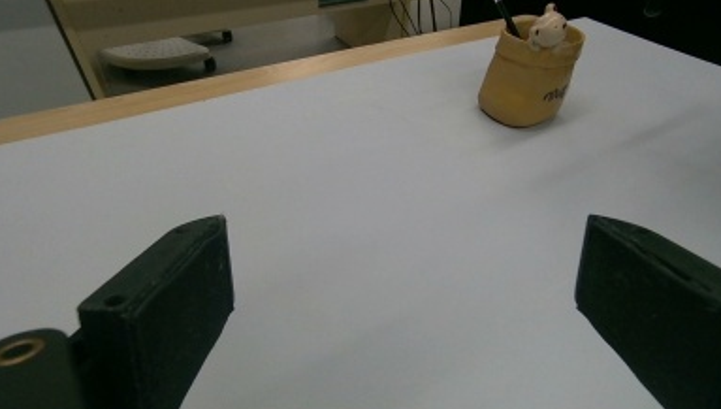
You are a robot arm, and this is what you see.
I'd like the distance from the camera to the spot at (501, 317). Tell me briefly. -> Around 23.5 centimeters.
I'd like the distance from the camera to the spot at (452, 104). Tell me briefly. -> Around 42.4 centimeters.
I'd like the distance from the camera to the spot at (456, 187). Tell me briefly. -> Around 32.3 centimeters.
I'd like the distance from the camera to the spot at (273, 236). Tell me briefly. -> Around 27.9 centimeters.
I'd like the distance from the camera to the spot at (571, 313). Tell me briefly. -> Around 23.7 centimeters.
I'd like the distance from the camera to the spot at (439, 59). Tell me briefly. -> Around 51.3 centimeters.
